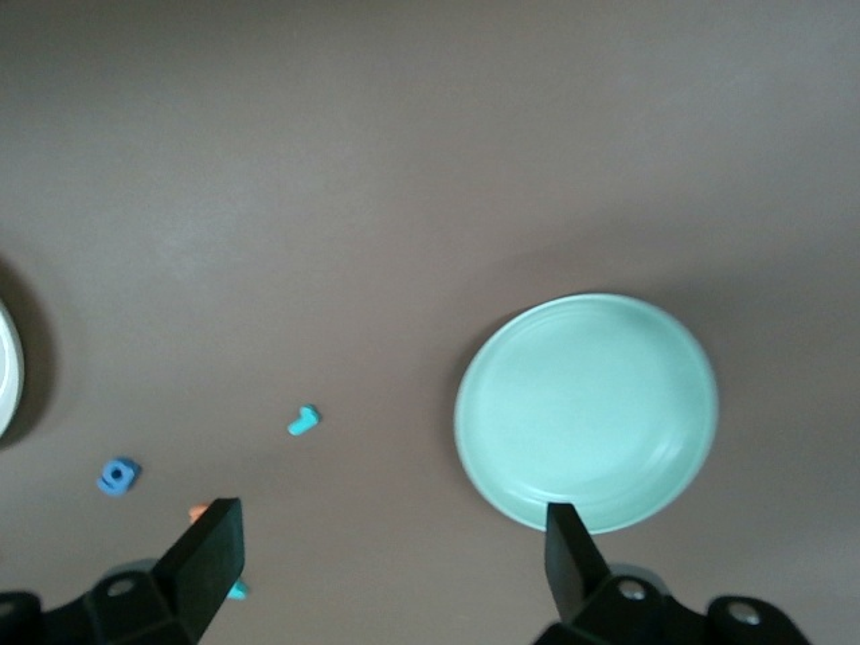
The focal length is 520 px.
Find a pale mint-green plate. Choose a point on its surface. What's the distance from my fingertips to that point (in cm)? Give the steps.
Where the fingertips would meet: at (399, 514), depth ≈ 16.4 cm
Pale mint-green plate: at (586, 399), depth ≈ 41.7 cm
Forward = object depth − fingertip depth = 41.7 − 16.4 = 25.3 cm
Right of the fingertips ≈ 13.4 cm
Down from the fingertips ≈ 0.1 cm
Distance = √(forward² + right² + down²) = √(25.3² + 13.4² + 0.1²) = 28.6 cm
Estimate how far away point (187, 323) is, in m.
0.415
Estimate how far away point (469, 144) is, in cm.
38.0
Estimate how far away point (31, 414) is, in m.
0.435
